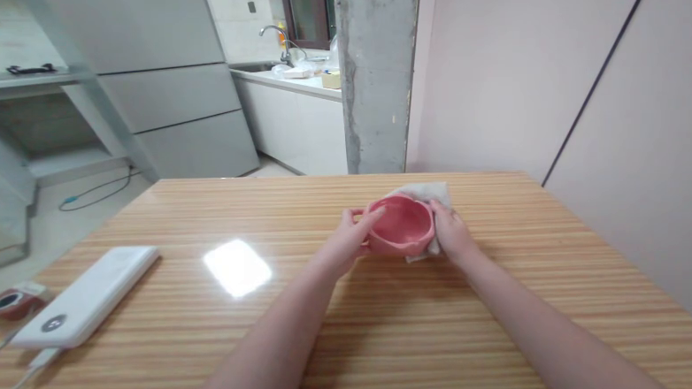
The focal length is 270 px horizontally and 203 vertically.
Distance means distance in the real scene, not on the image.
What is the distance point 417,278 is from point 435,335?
0.271ft

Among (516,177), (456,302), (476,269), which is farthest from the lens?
(516,177)

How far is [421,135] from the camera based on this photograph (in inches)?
31.02

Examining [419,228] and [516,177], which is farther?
[516,177]

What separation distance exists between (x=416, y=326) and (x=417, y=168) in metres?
0.617

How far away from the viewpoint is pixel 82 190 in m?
2.033

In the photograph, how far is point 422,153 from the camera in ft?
2.732

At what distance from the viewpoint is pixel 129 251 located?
48.1cm

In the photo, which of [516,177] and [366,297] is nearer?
[366,297]

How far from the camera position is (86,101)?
1.540 metres

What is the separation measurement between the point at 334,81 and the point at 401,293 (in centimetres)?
97.6

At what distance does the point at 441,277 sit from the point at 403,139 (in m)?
0.495

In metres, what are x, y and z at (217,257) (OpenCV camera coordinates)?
(-0.219, 0.135, 0.545)

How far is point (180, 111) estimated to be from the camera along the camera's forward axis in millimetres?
1352

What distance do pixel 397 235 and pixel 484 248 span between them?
145 millimetres

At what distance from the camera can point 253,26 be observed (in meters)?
1.806

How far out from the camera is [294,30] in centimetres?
172.5

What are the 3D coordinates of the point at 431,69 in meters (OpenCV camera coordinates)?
(0.218, -0.411, 0.604)

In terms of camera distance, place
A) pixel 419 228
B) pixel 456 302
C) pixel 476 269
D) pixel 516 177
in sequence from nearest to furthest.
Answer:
pixel 476 269, pixel 456 302, pixel 419 228, pixel 516 177

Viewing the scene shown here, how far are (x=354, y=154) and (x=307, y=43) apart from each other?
1.454 meters

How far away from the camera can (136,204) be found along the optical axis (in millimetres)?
613

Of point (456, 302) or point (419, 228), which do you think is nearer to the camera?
point (456, 302)

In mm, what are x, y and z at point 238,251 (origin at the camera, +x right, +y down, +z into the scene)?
(-186, 126, 550)
